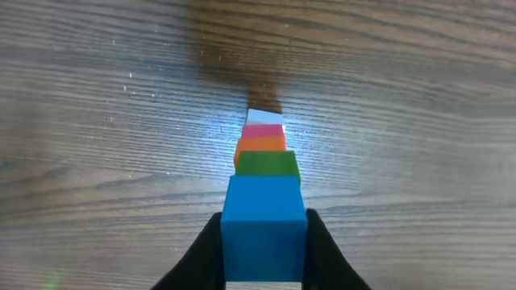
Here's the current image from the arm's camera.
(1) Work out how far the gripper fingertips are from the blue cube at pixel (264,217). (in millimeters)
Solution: 22 mm
